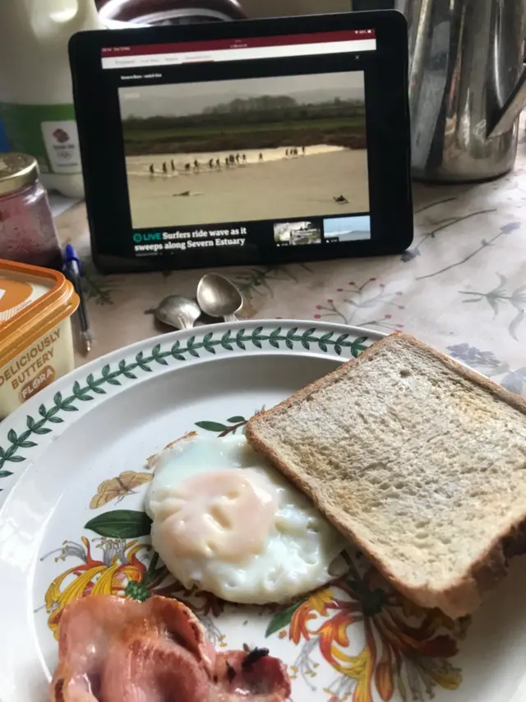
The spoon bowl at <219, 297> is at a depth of 26.7 inches.
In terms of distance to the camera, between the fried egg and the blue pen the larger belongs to the blue pen.
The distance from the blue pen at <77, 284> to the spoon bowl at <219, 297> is 3.8 inches.
